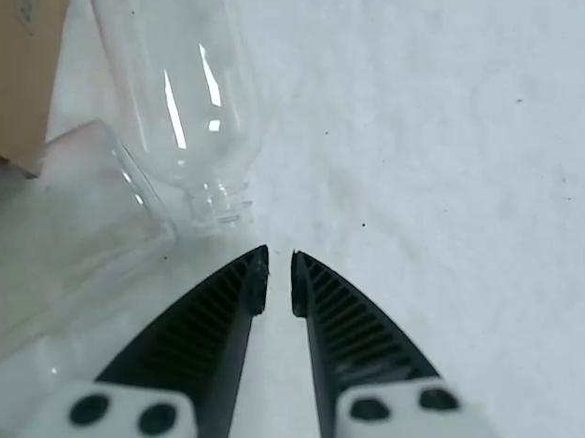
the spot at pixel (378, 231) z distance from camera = 16.3 cm.
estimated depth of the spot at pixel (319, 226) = 16.0 cm.
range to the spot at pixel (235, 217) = 15.5 cm.
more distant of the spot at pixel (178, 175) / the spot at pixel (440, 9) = The spot at pixel (440, 9).
